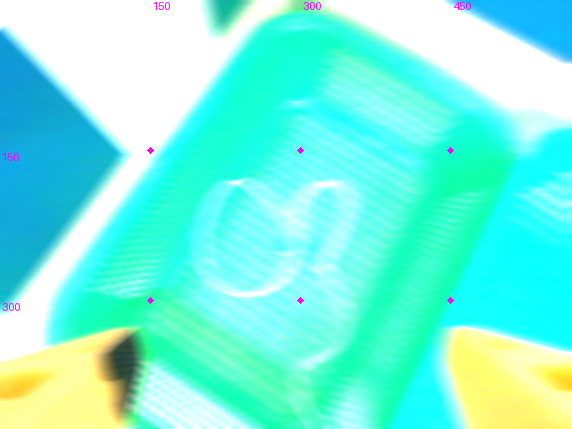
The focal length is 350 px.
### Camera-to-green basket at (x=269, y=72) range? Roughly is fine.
33 centimetres

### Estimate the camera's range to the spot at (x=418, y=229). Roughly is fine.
37 centimetres

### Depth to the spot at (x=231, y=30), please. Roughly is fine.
28 centimetres

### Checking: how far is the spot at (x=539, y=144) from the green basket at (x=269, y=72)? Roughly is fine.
24 centimetres

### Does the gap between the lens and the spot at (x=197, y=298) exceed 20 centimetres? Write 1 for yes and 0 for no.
1

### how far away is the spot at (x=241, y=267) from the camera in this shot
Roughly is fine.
35 centimetres

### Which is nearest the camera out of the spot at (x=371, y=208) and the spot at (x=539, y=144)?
the spot at (x=539, y=144)

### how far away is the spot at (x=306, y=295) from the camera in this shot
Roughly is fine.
34 centimetres

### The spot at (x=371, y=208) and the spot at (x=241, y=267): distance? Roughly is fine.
15 centimetres

